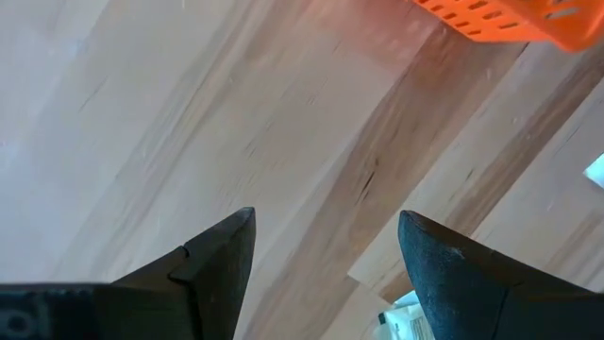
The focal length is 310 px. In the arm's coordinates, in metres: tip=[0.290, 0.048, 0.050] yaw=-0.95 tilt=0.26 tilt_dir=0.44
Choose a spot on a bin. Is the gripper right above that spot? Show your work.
Bin: pixel (510, 20)
Where the gripper would land: (318, 199)
Offset right in the image ~ 0.063 m
Offset up in the image ~ 0.073 m
Image right, in the arm's axes = (cos(yaw), sin(yaw)) = (cos(-0.95), sin(-0.95)) = (0.582, -0.813)
Image up, in the arm's axes = (-sin(yaw), cos(yaw)) = (0.813, 0.582)
Move = offset right * image right + offset up * image up = 0.063 * (0.582, -0.813) + 0.073 * (0.813, 0.582) = (0.096, -0.009) m
Goal = tip + move = (0.290, 0.048) + (0.096, -0.009) = (0.386, 0.039) m
Length of the move = sqrt(0.096**2 + (-0.009)**2) = 0.096 m
Lined up (within 0.02 m)? 0.096 >= 0.02, so no
